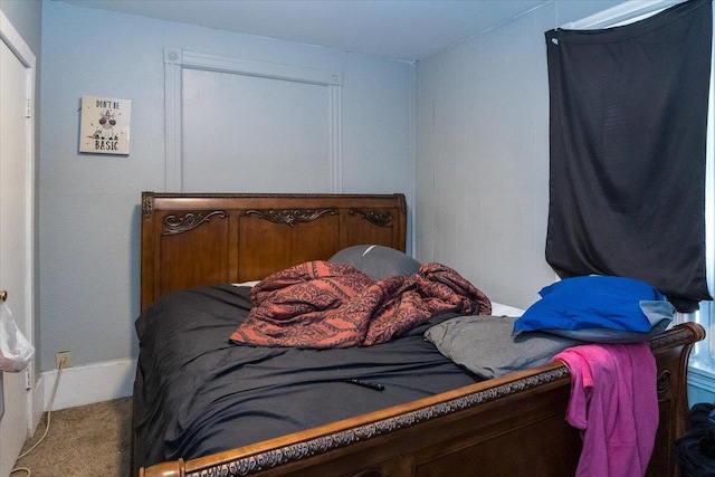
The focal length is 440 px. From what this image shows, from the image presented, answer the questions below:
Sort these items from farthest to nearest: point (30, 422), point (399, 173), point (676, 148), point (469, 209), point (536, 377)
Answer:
point (399, 173) → point (469, 209) → point (30, 422) → point (676, 148) → point (536, 377)

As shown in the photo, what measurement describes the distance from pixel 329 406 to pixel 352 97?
2.62 m

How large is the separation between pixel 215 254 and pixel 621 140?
2.30 metres

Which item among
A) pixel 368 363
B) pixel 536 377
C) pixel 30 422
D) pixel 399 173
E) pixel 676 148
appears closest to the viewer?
pixel 536 377

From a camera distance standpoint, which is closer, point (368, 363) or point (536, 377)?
point (536, 377)

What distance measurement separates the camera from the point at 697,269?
5.71ft

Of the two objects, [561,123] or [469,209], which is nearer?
[561,123]

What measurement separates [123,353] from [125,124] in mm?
1415

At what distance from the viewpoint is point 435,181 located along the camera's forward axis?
10.7 ft

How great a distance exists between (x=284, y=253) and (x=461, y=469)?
205 cm

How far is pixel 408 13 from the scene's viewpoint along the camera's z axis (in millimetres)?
2572

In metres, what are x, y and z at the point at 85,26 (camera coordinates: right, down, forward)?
(-1.57, -1.23, 2.52)

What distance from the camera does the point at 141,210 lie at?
261 centimetres

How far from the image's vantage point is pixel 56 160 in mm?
2482

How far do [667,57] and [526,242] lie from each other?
112 cm

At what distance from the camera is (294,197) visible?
2.94 meters

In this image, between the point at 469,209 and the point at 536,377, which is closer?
the point at 536,377

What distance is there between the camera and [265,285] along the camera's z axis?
2221 millimetres

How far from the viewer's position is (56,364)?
2561 mm

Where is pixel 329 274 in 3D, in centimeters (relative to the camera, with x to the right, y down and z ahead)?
(-15, 19, 226)

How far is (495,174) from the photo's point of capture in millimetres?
2740

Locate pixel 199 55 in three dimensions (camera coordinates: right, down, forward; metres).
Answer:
(-1.01, -1.17, 2.77)

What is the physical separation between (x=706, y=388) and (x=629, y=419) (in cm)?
87
